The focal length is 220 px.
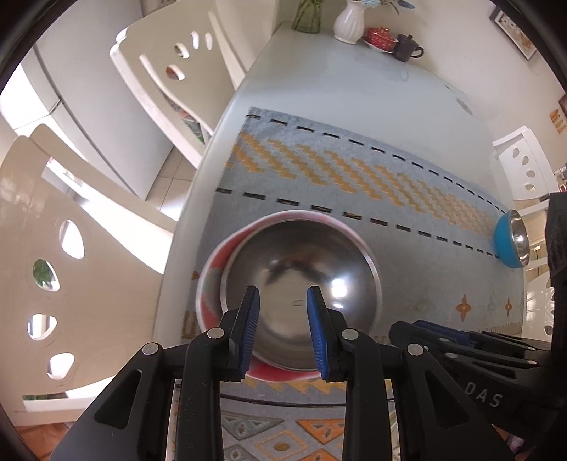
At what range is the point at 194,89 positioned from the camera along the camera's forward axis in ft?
1.106

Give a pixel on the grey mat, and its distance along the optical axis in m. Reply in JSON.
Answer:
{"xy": [389, 227], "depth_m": 0.246}

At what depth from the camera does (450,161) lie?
309 mm

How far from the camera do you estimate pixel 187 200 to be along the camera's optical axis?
9.03 inches

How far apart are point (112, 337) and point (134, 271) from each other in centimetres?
11.0

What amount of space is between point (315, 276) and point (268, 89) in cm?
30.5

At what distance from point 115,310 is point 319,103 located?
442mm

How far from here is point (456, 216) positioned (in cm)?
26.9

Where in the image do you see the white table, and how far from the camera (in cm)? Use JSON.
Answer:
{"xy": [354, 82], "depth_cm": 34.3}

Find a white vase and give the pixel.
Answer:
(350, 21)

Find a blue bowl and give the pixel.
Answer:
(503, 241)

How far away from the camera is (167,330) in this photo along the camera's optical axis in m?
0.183

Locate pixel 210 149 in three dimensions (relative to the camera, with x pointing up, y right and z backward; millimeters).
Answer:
(111, -90, -252)

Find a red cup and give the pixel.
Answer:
[379, 35]

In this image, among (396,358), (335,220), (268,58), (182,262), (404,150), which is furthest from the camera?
(268,58)

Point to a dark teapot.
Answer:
[407,48]

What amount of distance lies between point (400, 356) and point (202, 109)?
0.486 meters

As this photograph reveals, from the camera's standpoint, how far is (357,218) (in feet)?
0.799

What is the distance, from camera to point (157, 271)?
312mm

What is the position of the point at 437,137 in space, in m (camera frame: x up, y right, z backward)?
(0.201, 0.319, -0.326)

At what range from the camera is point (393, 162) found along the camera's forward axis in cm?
28.0

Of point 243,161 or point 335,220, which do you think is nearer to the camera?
point 335,220

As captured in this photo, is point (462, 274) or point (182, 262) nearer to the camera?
point (182, 262)
